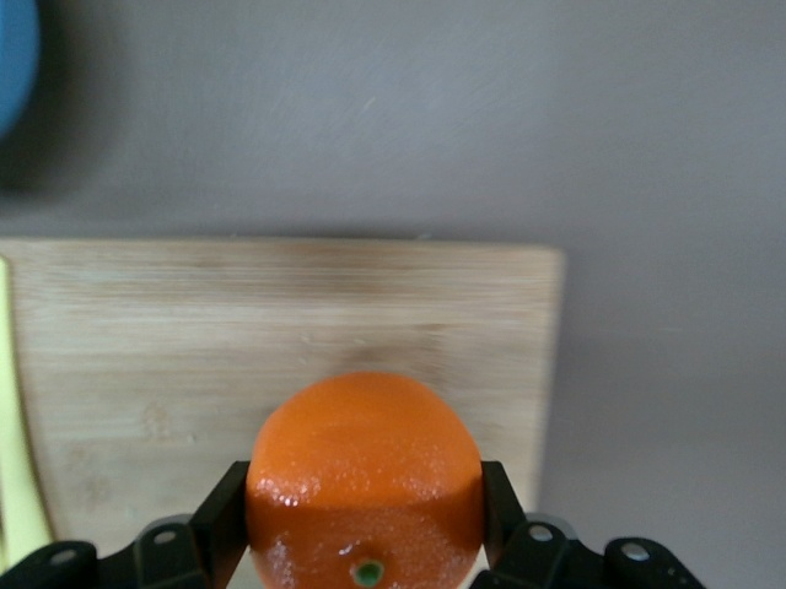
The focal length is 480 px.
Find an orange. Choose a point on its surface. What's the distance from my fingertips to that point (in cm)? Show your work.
Where the fingertips would meet: at (367, 479), depth ≈ 16.4 cm
Orange: at (364, 484), depth ≈ 11.9 cm
Ahead = object depth - fingertip depth = 11.9 - 16.4 = -4.5 cm
Right of the fingertips ≈ 0.2 cm
Down from the fingertips ≈ -1.6 cm
Total distance = sqrt(ahead^2 + right^2 + down^2) = sqrt((-4.5)^2 + 0.2^2 + (-1.6)^2) = 4.8 cm
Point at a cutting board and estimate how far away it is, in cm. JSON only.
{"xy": [160, 349], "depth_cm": 20.5}
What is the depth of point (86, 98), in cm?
18.9
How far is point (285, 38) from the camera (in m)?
0.19
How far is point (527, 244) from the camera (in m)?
0.22
